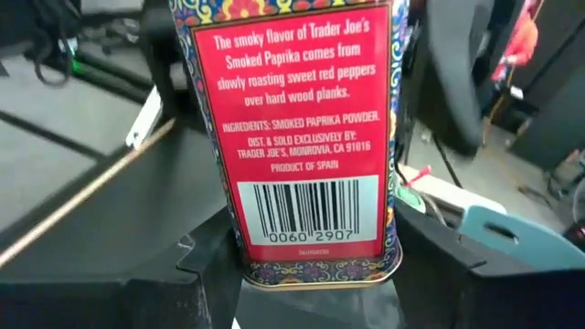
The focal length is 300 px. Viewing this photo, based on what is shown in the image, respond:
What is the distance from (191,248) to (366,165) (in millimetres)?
44

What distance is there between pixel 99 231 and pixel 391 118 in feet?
1.14

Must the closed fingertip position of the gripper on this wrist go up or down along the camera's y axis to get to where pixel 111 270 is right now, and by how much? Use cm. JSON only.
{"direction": "down", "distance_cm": 8.9}

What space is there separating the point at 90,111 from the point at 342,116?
6.745 feet

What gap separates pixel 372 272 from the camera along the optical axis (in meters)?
0.08

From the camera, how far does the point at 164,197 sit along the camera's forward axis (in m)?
0.38

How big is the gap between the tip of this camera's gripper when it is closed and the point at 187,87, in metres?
0.11

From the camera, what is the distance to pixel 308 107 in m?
0.06

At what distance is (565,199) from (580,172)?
792 mm

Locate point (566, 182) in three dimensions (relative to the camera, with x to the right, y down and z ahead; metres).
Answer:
(3.260, 0.249, 3.474)

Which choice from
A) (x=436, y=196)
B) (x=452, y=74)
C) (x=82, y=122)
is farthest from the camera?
(x=82, y=122)

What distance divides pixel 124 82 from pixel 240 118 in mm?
576

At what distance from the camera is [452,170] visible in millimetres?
2963

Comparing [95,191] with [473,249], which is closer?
[473,249]

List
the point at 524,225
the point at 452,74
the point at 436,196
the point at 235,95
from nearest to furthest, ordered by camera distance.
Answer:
the point at 235,95
the point at 452,74
the point at 524,225
the point at 436,196

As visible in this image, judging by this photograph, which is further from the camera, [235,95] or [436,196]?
[436,196]

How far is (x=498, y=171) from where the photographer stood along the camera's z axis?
11.272 feet

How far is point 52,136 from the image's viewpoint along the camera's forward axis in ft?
4.75

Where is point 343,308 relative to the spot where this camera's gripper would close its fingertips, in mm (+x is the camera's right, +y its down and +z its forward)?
(50, 152, 233)

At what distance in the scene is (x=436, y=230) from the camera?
0.08 m

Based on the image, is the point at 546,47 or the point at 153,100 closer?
the point at 153,100

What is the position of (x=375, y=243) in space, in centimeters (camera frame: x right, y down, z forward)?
(2.2, 2.1, 7.7)

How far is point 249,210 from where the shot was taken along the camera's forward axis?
7.3 cm

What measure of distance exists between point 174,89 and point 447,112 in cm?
13.3

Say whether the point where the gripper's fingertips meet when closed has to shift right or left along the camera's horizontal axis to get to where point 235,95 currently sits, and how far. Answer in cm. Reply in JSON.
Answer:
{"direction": "left", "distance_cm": 2.2}

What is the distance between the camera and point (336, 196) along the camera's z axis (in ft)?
0.23

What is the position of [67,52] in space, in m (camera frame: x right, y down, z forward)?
(-0.396, -0.192, 0.517)
